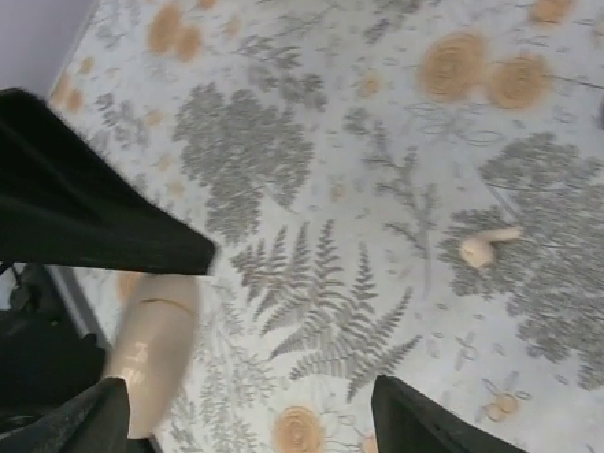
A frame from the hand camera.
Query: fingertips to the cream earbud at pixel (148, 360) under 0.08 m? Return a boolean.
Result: true
